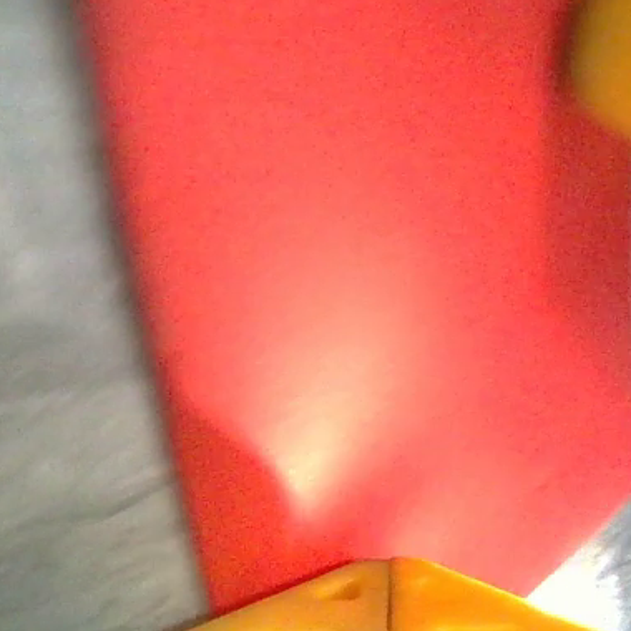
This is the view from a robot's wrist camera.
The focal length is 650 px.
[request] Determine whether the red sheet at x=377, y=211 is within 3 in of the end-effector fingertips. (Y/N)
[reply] Y
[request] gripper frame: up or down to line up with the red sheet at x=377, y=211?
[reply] up
